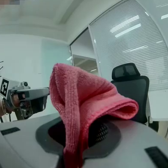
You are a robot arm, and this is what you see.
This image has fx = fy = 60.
Work out how far the point at x=42, y=72 is from the chair located at x=132, y=88.
Answer:
1.72 m
Work out how far the point at x=65, y=60 is from the point at x=82, y=26.
Answer:
1.05 m
Work out how far the point at x=130, y=30 is from the point at x=54, y=40.
Answer:
1.94 m
Work out how far the point at x=62, y=22 is from the point at x=21, y=77.
Answer:
2.40 m
camera-to-point at x=62, y=22 minus camera-to-point at x=130, y=30?
Answer:
1.12 m
What's the depth of the chair located at x=132, y=88 in this frame?
Answer:
0.73 m
Identify the one closer to the camera: the point at x=42, y=72 or the point at x=65, y=60.
Answer:
the point at x=42, y=72
